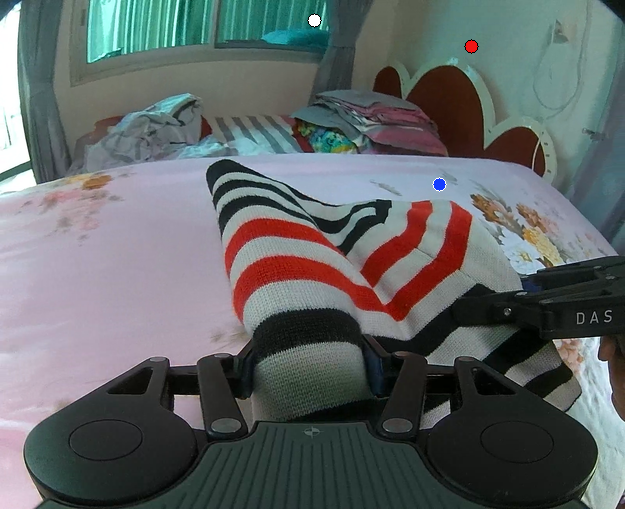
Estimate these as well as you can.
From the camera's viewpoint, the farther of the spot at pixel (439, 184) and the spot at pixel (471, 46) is the spot at pixel (471, 46).
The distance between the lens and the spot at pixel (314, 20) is 159 cm.
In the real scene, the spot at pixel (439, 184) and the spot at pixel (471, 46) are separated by 130 cm, point to point.
